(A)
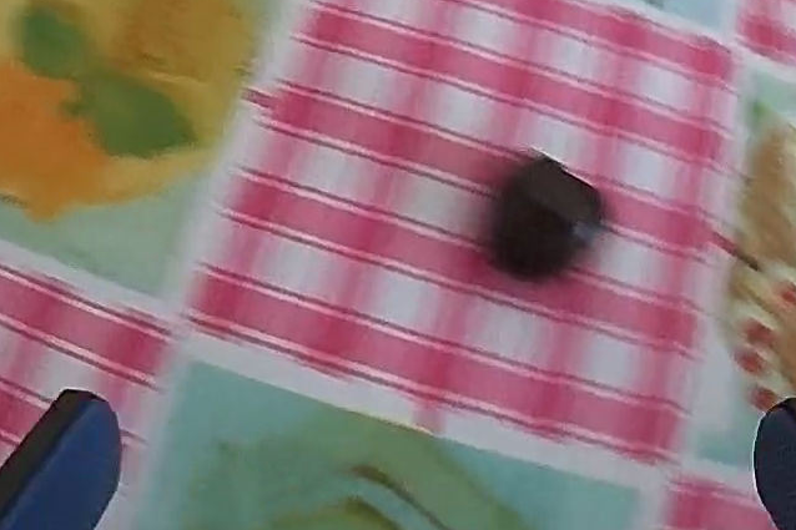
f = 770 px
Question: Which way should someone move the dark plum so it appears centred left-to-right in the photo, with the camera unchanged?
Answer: left

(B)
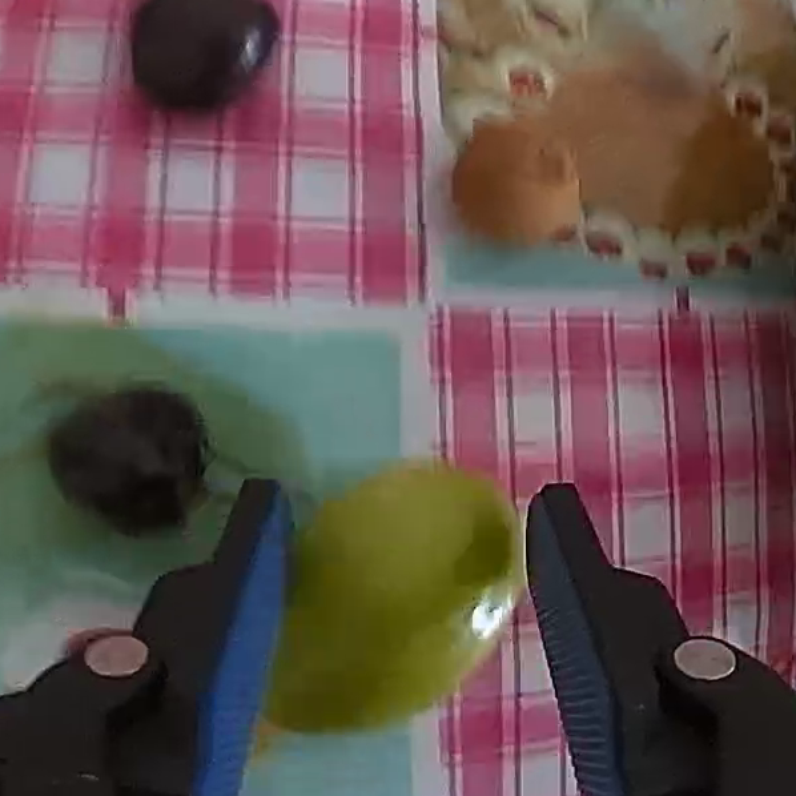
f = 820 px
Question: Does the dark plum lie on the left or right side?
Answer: left

